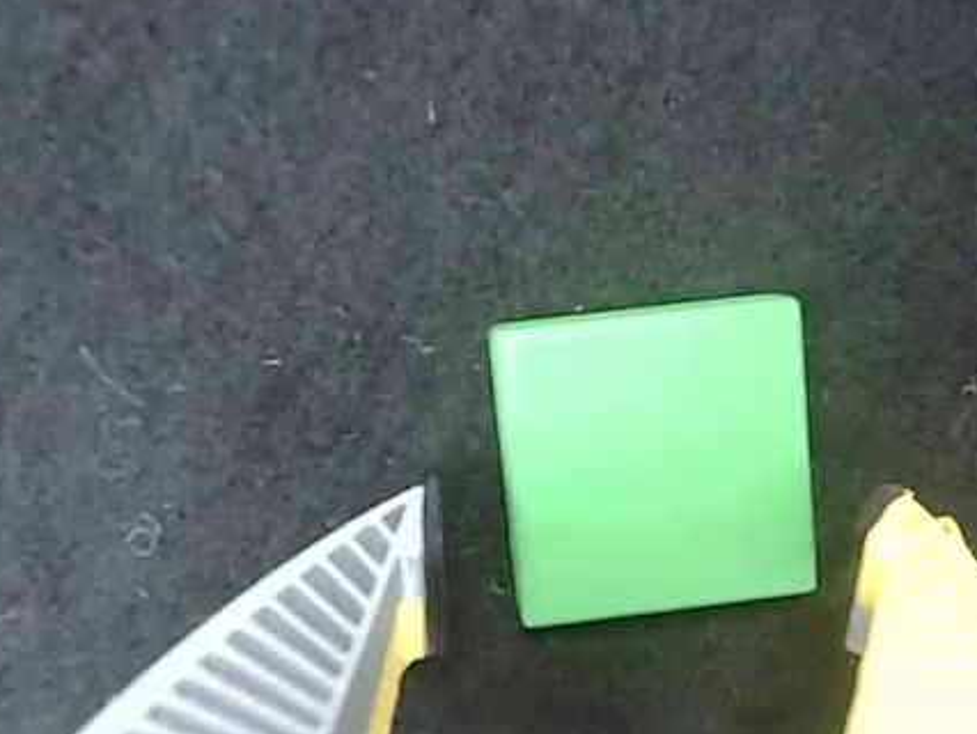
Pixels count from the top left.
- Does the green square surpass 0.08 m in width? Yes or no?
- no
